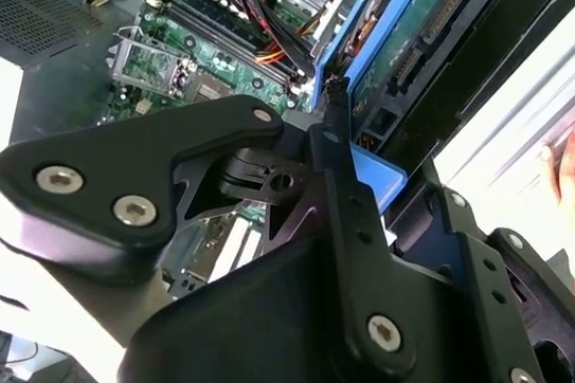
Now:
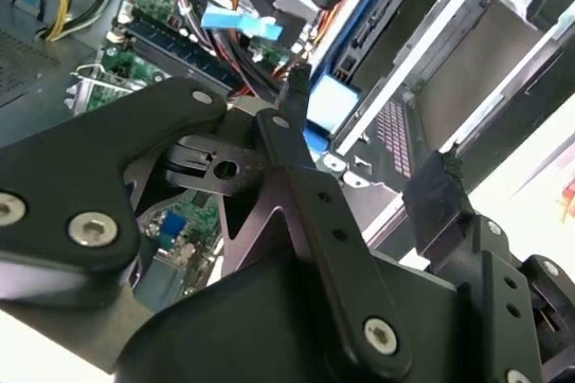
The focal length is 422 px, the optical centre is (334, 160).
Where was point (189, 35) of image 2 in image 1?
[219, 0]
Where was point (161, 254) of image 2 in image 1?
hidden
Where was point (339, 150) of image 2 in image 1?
hidden
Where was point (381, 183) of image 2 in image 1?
hidden
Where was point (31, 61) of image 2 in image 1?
[80, 21]
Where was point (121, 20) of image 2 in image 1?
out of view
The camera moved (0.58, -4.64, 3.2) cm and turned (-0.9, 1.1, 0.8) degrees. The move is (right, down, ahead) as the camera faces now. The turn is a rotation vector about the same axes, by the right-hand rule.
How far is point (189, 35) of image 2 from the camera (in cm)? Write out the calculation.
In image 1: (219, 0)
Lens distortion: small
Corrected for the turn = (219, 0) rotated by (0.9, -1.1, -0.8) degrees = (207, -7)
Shift in y = -7 - 35 = -42 px
Pixels from centre = -7 - 160 = -167 px
Depth = (focal length · move down - pixels from centre · move ahead) / shift = (422 · (-4.64) - (-167) · 3.2) / (-42) = (-1958.08 - (-534.4)) / (-42) = -1423.68 / (-42) = 33.9 cm
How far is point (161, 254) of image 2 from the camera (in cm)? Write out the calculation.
In image 1: hidden, so can't triangulate
Depth ≈ 43.1 cm
